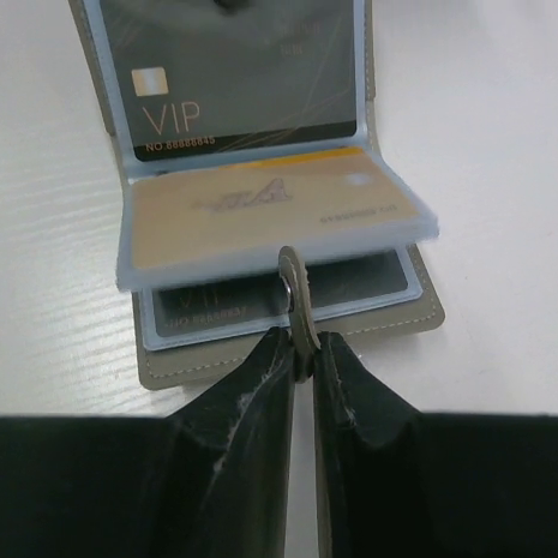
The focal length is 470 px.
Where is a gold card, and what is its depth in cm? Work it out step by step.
Pixel: (201, 215)
Opposite edges: (132, 226), (391, 181)
Apparent size = sqrt((391 - 132)^2 + (226 - 181)^2) = 263 px
Actual size ≈ 8.5 cm
Depth = focal length * actual size / apparent size = 470 * 8.5 / 263 = 15.2 cm
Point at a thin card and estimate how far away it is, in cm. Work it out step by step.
Pixel: (251, 75)
Opposite edges: (116, 80), (354, 74)
Apparent size = sqrt((354 - 116)^2 + (80 - 74)^2) = 238 px
Actual size ≈ 8.5 cm
Depth = focal length * actual size / apparent size = 470 * 8.5 / 238 = 16.8 cm
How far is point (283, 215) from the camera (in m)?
0.146
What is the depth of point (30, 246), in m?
0.184
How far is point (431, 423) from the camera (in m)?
0.035
